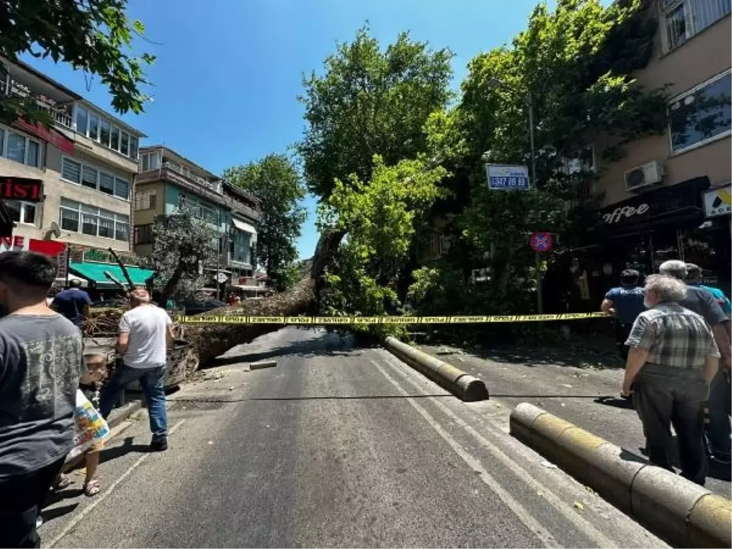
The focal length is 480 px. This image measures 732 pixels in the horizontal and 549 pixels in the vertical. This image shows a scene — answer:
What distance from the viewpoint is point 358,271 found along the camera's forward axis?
14.8 m

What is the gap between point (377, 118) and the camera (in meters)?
28.2

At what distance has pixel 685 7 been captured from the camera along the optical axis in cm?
1280

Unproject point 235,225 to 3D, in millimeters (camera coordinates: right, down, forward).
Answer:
(-14235, -5342, 51875)

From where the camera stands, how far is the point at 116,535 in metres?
3.33

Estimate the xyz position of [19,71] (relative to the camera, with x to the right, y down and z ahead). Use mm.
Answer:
(-17170, -10042, 23609)

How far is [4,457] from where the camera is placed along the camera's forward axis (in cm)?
210

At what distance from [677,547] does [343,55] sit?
3144 cm

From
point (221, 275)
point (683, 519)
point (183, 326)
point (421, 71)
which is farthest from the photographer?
point (221, 275)

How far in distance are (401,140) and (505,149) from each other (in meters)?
14.5

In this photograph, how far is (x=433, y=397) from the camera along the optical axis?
24.2ft

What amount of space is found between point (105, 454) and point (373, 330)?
974 cm

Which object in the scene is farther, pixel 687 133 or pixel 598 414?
pixel 687 133

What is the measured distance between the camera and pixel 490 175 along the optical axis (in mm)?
12695

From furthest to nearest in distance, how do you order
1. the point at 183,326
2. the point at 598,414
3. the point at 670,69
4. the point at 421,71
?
1. the point at 421,71
2. the point at 670,69
3. the point at 183,326
4. the point at 598,414

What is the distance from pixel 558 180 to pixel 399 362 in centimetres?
805

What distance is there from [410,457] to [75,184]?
3005 centimetres

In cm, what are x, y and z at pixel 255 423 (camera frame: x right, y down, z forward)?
(-143, 193, 618)

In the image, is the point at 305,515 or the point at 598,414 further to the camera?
the point at 598,414

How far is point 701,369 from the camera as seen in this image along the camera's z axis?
350 centimetres

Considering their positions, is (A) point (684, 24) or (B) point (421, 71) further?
(B) point (421, 71)

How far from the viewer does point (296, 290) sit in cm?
1506

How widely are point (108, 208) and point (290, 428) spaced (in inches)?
1205
